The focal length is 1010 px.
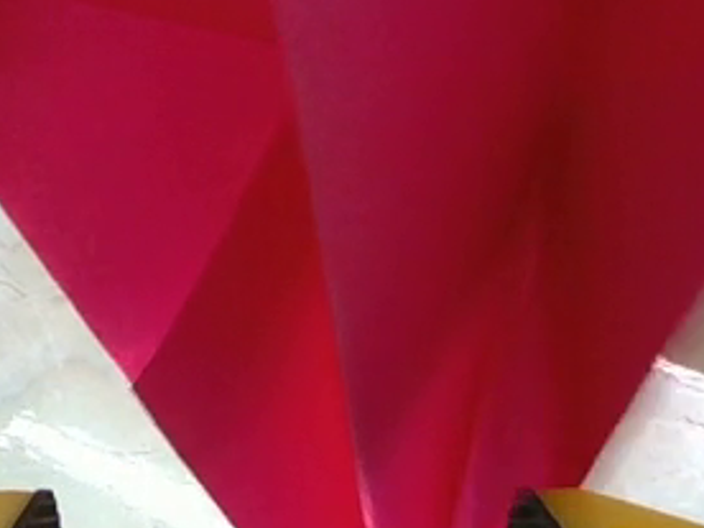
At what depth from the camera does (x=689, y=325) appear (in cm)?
11.0

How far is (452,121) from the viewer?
0.089 metres

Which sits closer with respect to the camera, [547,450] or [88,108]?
[88,108]

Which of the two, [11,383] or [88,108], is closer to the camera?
[88,108]

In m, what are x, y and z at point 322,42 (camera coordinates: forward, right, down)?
(0.083, -0.003, -0.019)

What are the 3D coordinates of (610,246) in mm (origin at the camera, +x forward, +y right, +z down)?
(106, 26, -2)

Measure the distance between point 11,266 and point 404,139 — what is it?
85 mm

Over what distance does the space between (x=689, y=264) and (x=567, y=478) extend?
0.030 m

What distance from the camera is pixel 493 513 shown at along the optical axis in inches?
4.67

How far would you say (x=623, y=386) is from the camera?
11.5 cm

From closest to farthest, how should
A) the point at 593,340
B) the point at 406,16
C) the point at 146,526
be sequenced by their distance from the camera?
the point at 406,16 < the point at 593,340 < the point at 146,526

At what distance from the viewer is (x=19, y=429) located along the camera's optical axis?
163mm

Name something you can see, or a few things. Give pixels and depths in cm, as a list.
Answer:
- paper plane (483, 57): 8.8 cm

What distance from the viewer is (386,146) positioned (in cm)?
8.7

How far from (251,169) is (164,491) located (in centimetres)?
7.5

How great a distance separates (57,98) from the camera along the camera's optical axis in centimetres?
9.5

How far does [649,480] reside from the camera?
4.71 inches
